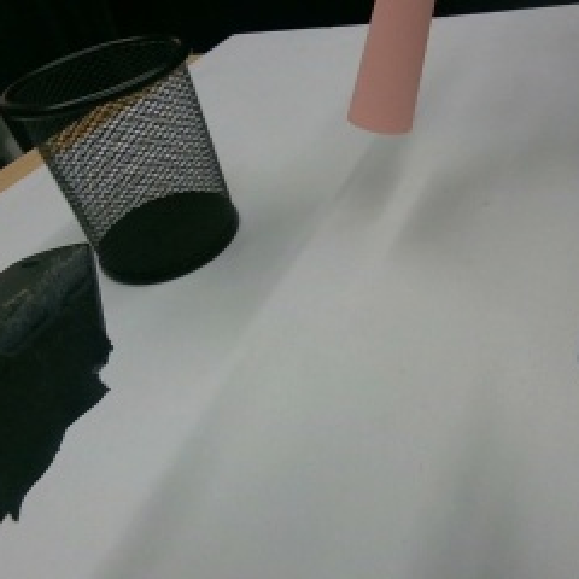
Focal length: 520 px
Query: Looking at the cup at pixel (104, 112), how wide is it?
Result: 7.7 centimeters.
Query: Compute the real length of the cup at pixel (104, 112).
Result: 12.5 centimeters.
